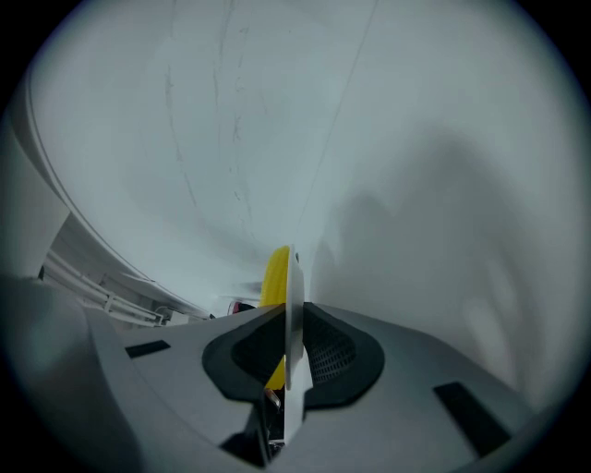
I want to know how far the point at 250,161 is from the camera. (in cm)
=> It's 26.5 cm away.
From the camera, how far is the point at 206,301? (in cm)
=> It's roughly 161.8 cm from the lens.
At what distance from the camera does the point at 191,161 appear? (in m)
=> 0.252 m or so.
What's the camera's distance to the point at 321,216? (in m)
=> 0.229 m, roughly.
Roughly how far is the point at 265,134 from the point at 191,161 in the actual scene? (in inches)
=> Around 7.3 in, point to point.
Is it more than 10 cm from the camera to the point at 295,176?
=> Yes.
